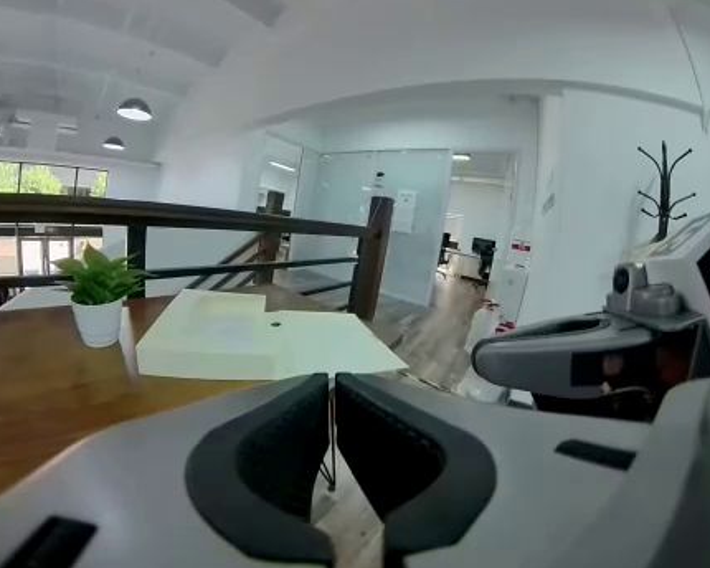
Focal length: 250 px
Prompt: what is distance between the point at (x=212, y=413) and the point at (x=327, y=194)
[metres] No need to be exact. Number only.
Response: 4.7

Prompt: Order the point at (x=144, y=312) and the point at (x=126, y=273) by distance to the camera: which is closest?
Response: point at (x=126, y=273)

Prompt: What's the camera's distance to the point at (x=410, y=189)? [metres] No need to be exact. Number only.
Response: 3.7

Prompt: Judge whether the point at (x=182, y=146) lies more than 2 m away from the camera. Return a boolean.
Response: true

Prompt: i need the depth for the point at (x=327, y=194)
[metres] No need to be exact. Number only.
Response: 4.4

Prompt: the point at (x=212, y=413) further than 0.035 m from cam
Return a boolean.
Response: true

